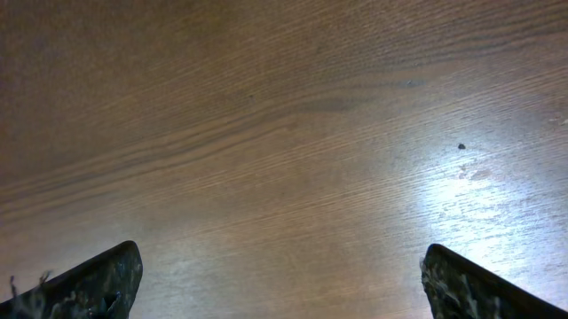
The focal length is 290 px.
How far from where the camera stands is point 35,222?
0.30m

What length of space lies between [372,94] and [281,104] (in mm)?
69

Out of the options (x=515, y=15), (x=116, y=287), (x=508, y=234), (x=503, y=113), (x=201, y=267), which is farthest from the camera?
(x=201, y=267)

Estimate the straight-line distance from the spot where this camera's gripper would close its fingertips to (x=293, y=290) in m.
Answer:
0.23

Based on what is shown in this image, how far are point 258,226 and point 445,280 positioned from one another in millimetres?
202

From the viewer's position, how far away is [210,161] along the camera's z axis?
25.1 cm

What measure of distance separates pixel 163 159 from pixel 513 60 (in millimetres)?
281

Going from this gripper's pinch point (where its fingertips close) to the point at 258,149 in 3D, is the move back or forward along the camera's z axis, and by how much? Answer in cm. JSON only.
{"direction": "forward", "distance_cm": 14.8}

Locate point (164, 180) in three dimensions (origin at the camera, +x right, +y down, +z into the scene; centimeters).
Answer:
(-10.7, 2.0, 26.3)

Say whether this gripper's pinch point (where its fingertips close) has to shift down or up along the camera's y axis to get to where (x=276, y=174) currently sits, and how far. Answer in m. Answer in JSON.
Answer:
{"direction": "up", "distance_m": 0.021}

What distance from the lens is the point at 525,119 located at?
0.697 ft

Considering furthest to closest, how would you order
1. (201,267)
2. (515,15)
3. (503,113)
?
1. (201,267)
2. (503,113)
3. (515,15)

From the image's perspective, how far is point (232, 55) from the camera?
0.711 ft

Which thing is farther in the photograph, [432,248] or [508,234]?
[508,234]

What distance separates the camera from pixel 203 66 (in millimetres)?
222

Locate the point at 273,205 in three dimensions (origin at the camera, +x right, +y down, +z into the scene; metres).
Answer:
(-0.007, 0.042, 0.261)

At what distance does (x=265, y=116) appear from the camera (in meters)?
0.23

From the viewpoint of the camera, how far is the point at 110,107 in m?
0.24

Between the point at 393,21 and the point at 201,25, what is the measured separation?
0.452 feet

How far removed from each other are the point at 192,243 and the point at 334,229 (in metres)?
0.14

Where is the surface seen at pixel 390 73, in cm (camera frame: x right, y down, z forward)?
(8.0, -6.3, 21.0)

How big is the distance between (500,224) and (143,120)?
318 millimetres

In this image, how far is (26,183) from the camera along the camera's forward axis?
0.919 feet

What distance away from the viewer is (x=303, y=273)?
0.29 m

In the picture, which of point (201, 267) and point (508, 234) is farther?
point (201, 267)

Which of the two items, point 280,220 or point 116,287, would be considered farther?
point 280,220

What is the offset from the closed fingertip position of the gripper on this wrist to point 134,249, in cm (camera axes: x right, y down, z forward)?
(-4.7, -0.5, -0.3)
